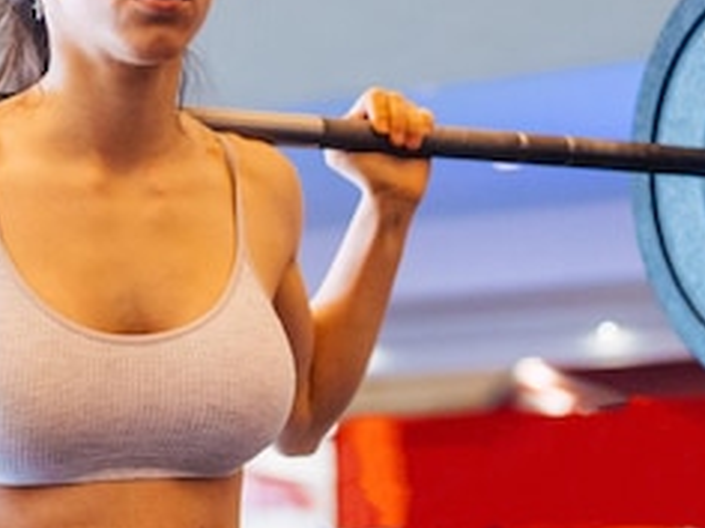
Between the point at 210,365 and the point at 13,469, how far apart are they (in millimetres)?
171

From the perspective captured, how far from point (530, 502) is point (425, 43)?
5029mm

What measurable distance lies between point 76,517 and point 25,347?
140mm

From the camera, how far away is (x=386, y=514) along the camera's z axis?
9.48m

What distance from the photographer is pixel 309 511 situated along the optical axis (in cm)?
1049

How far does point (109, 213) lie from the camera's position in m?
1.42

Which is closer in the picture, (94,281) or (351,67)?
(94,281)

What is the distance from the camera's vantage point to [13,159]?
142 cm

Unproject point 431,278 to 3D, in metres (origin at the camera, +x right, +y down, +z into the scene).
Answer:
(0.33, 0.06, 7.58)

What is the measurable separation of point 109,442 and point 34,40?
478 millimetres

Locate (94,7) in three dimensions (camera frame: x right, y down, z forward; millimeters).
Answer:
(-207, -206, 1392)

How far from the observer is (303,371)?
1709 millimetres

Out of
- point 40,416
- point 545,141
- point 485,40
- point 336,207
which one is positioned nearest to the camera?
point 40,416

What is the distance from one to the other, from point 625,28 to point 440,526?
527 centimetres

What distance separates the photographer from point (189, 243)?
1.45m

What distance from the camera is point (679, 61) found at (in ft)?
7.45

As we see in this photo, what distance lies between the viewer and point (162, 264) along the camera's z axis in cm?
142

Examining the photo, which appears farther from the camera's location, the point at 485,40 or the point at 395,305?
the point at 395,305

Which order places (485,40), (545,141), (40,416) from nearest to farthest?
1. (40,416)
2. (545,141)
3. (485,40)

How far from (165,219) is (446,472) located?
803cm

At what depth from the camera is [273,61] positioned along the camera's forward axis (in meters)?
4.70

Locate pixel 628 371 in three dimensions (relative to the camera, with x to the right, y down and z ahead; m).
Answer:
(1.33, 0.52, 8.73)

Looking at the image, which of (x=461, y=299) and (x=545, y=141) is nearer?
(x=545, y=141)
